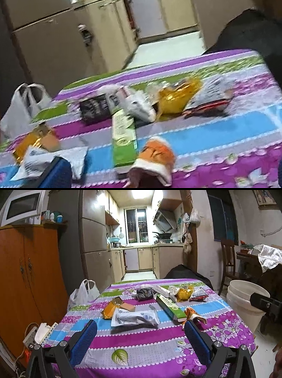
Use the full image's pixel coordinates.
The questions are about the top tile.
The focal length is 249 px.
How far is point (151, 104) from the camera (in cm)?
45.0
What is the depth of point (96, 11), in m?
1.93
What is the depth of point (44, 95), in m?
0.94
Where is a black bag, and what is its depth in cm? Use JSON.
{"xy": [259, 37], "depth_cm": 136.3}
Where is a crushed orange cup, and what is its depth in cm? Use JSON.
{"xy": [155, 159], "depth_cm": 28.8}
